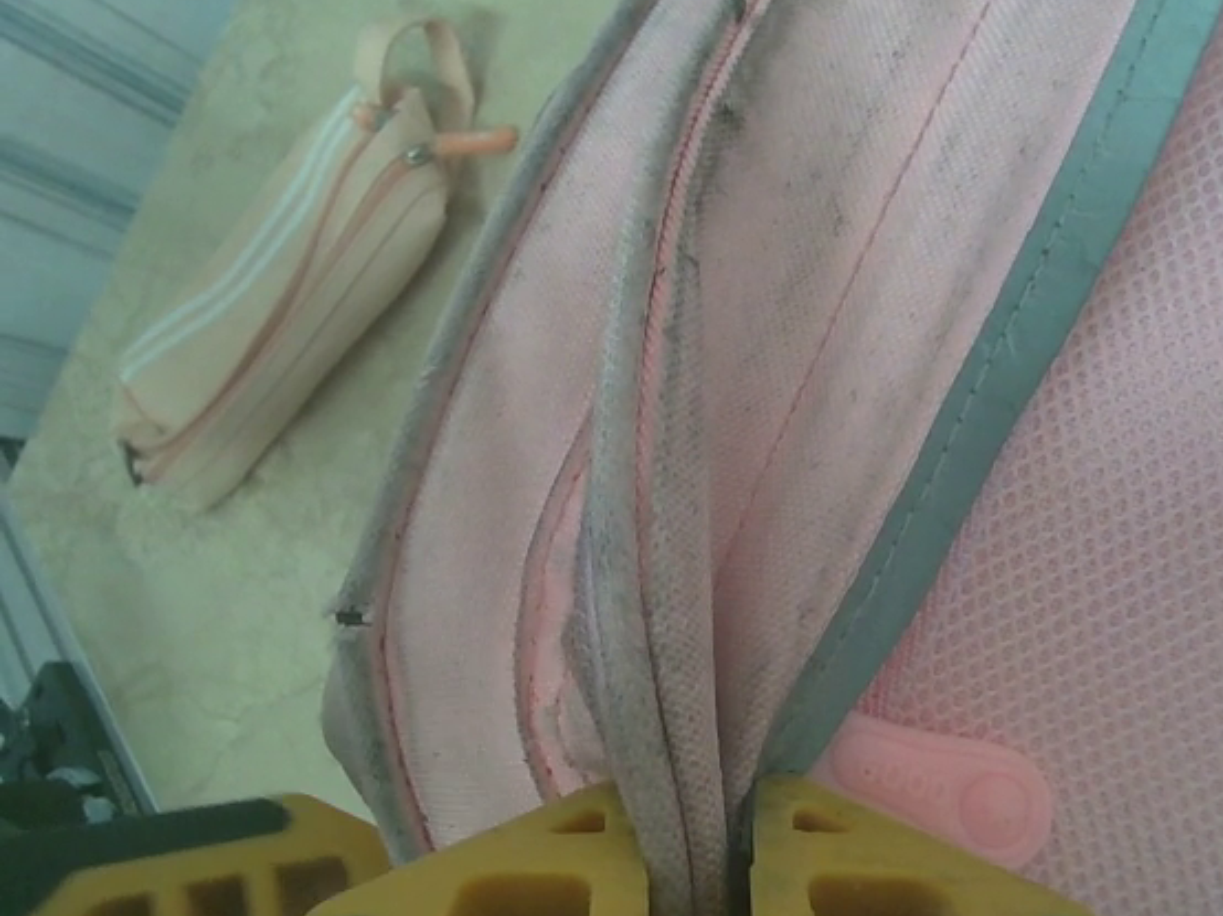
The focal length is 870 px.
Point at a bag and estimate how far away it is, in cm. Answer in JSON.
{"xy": [336, 235], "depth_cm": 34.1}
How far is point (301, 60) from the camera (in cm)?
43.5
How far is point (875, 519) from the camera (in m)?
0.100
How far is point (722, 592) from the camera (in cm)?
9.6
